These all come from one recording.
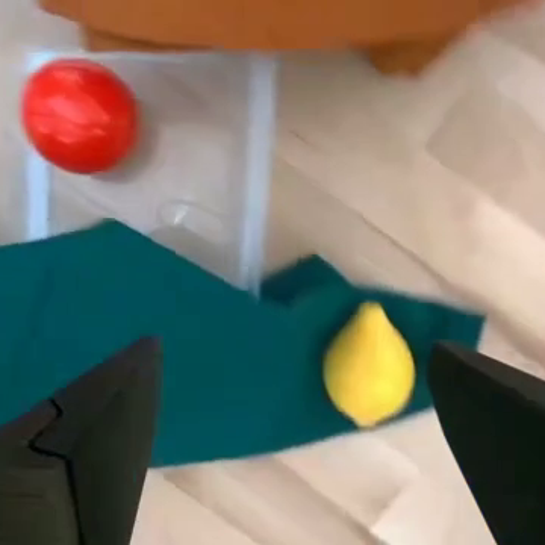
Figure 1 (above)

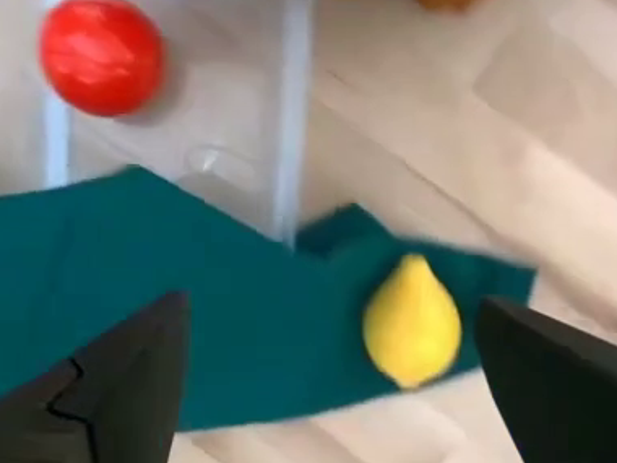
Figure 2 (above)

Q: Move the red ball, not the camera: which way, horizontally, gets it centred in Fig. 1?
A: right
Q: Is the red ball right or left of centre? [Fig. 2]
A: left
